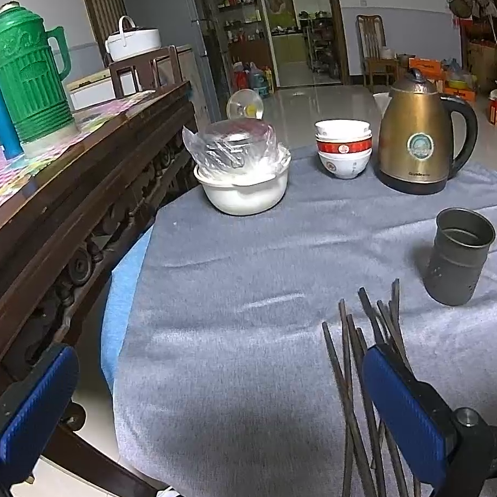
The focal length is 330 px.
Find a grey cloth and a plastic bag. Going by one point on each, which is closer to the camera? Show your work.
Grey cloth: pixel (227, 403), depth ≈ 33.0 cm
Plastic bag: pixel (239, 148), depth ≈ 53.5 cm
Comparison: 33.0 < 53.5
Answer: grey cloth
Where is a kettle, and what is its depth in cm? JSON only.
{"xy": [416, 139], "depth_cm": 50.2}
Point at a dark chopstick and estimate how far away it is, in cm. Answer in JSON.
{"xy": [359, 452], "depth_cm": 25.2}
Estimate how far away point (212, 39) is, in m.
2.791
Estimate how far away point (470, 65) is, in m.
3.180
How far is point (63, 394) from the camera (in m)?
0.093
